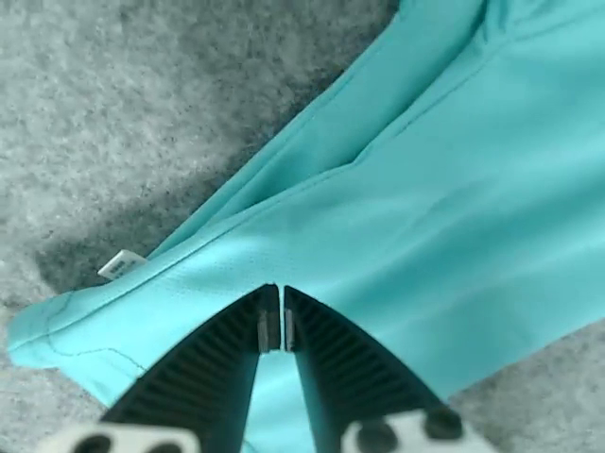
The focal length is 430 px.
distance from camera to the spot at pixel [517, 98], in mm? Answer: 132 mm
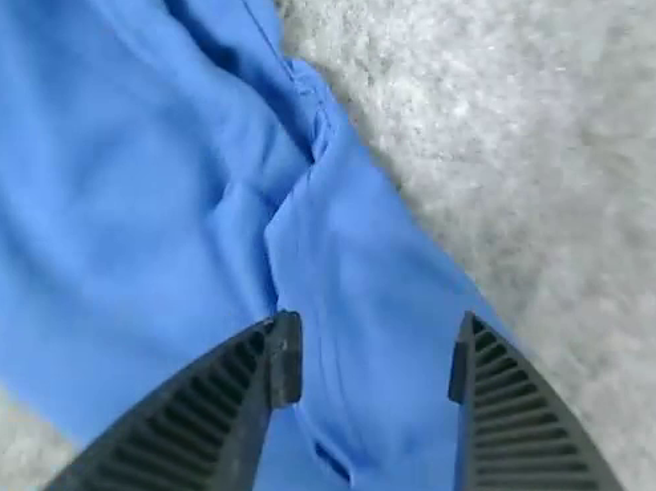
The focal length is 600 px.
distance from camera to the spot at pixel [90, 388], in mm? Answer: 200 mm
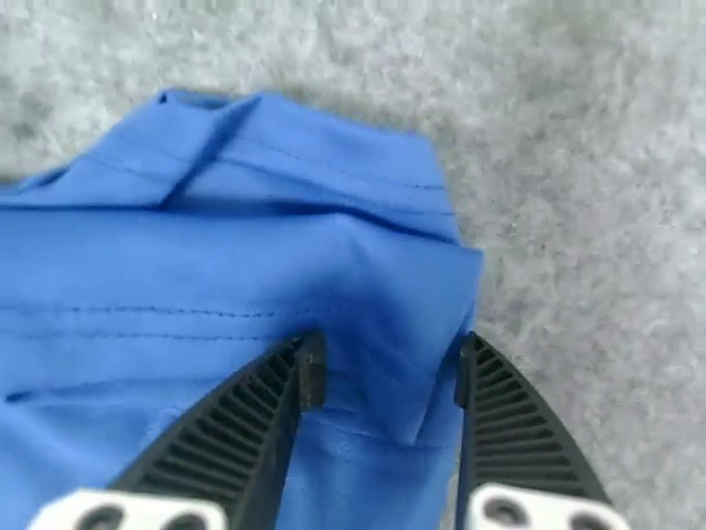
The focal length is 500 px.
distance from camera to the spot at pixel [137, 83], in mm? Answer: 126 mm
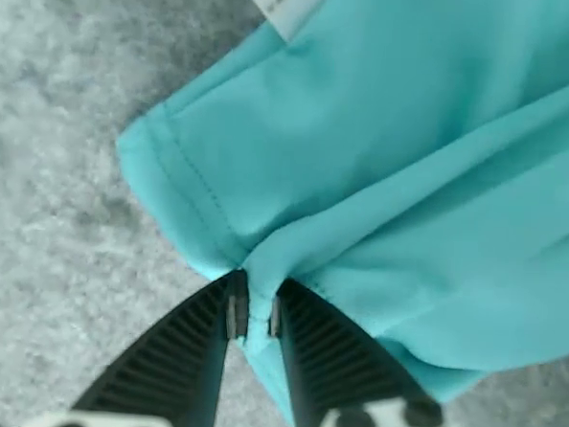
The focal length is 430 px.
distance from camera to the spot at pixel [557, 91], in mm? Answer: 110 mm
